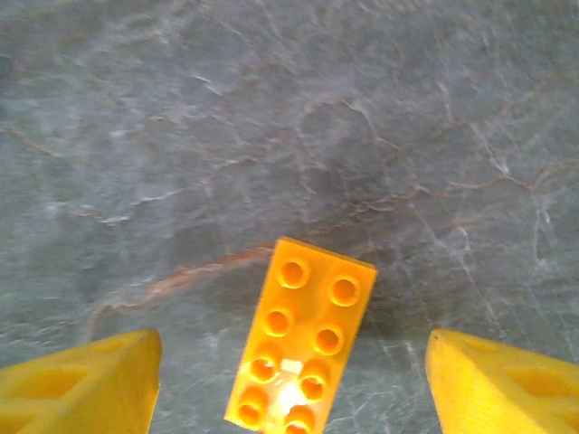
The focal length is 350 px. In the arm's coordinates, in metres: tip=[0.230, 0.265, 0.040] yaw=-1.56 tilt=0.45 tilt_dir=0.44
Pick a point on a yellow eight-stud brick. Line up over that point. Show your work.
Yellow eight-stud brick: at (306, 343)
Spot straight below the gripper: (304, 325)
Error right in the picture ≈ 0.000 m
Error up in the picture ≈ -0.006 m
Picture right, in the arm's axes = (cos(yaw), sin(yaw)) = (cos(-1.56), sin(-1.56)) = (0.011, -1.000)
Picture up, in the arm's axes = (-sin(yaw), cos(yaw)) = (1.000, 0.011)
Move = error right × picture right + error up × picture up = 0.000 × (0.011, -1.000) + (-0.006) × (1.000, 0.011) = (-0.006, 0.000) m
Target = tip + move = (0.230, 0.265) + (-0.006, 0.000) = (0.224, 0.265) m
Distance to move = √((-0.006)² + 0.000²) = 0.006 m
Lined up before the move (within 0.02 m)? 0.006 < 0.02, so yes
